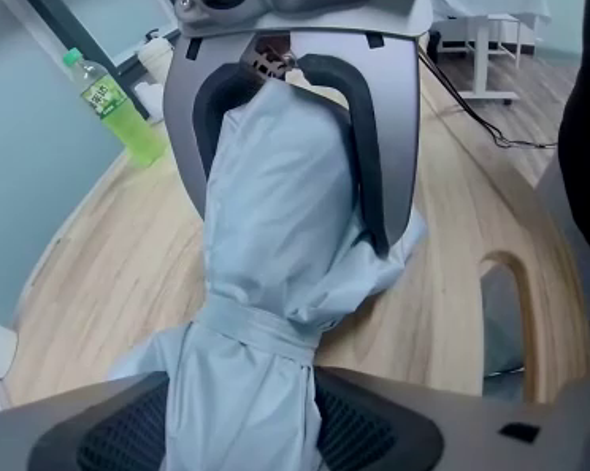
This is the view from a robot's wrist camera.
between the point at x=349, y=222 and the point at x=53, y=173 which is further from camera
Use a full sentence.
Out of the point at x=349, y=222 and the point at x=53, y=173, the one further from the camera is the point at x=53, y=173.
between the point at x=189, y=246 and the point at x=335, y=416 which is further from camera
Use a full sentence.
Out of the point at x=189, y=246 and the point at x=335, y=416, the one further from the camera is the point at x=189, y=246.
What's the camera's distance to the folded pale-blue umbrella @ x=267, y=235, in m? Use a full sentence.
The distance from the camera to the folded pale-blue umbrella @ x=267, y=235 is 0.097m.
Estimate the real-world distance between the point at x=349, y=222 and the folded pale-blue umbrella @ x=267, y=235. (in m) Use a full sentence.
The distance from the point at x=349, y=222 to the folded pale-blue umbrella @ x=267, y=235 is 0.040m.
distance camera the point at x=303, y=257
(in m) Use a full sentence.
Along the camera's viewing axis, the point at x=303, y=257 is 0.101m out.
